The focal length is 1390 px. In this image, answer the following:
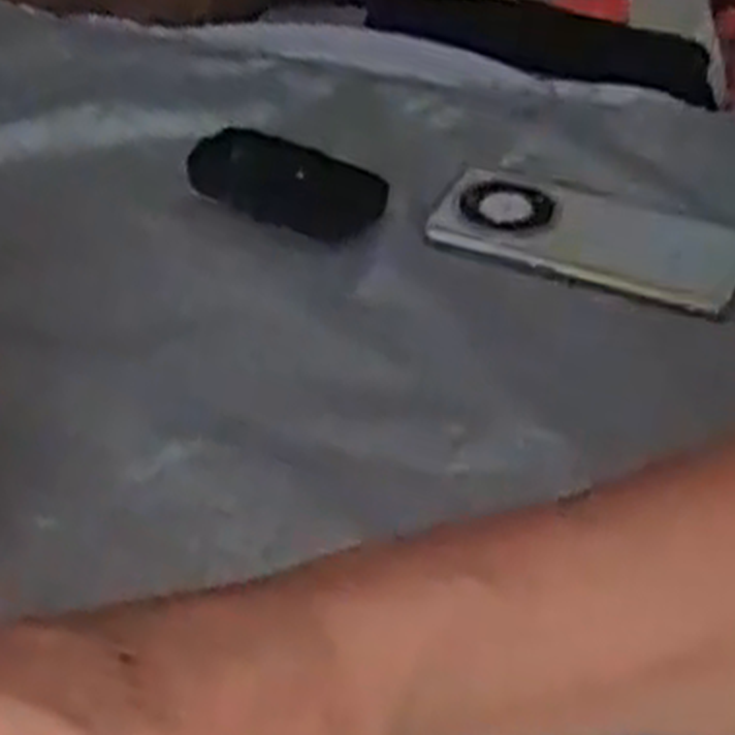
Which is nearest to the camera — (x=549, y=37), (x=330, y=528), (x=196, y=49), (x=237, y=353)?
(x=330, y=528)

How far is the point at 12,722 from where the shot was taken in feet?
0.678

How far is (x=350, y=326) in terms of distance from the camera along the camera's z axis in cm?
65.9

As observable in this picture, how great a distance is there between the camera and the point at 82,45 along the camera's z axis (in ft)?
2.841

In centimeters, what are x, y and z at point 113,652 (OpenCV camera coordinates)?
(-4.1, 4.6, 22.1)

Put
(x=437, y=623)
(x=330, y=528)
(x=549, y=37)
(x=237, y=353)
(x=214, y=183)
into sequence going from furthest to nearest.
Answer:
(x=549, y=37), (x=214, y=183), (x=237, y=353), (x=330, y=528), (x=437, y=623)

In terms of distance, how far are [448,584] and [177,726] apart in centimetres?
6.0

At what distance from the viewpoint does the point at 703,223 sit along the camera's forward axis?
0.764m

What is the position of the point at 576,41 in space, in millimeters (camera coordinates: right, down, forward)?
(179, -279, 1201)

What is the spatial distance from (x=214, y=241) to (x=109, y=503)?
0.568ft

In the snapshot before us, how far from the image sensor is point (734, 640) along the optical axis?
0.300 metres

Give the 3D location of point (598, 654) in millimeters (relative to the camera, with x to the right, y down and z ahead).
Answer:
(46, 58, 281)

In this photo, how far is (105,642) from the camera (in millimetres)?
223

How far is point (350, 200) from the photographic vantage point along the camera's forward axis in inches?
28.90

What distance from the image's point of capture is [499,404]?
61.6cm

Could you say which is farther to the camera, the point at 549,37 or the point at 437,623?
the point at 549,37

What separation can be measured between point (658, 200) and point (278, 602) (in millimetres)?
576

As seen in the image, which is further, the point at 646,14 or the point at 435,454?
the point at 646,14

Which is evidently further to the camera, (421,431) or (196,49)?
(196,49)

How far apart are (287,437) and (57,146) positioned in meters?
0.254

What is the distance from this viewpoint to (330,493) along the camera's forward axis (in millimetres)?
582

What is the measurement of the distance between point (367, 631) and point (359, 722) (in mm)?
16

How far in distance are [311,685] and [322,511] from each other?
34.3cm
